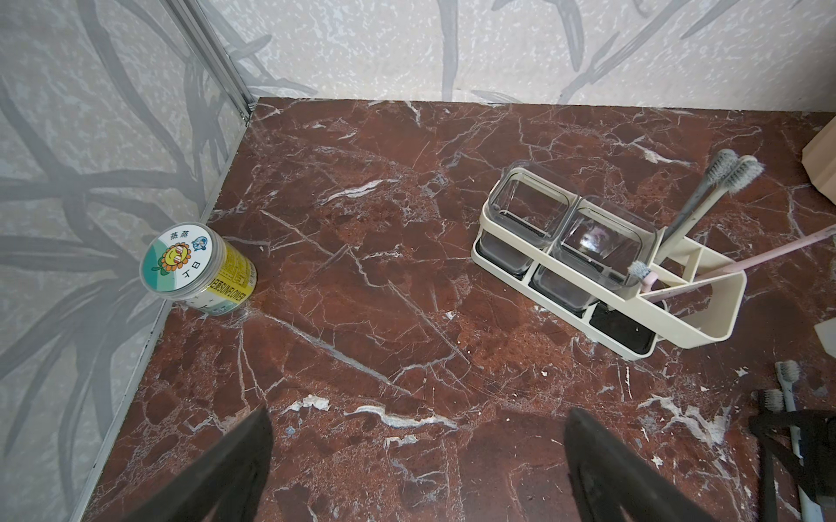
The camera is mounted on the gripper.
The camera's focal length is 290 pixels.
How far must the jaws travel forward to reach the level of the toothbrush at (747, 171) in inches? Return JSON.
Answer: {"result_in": 5.9}
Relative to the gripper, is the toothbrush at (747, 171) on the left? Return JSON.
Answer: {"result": false}
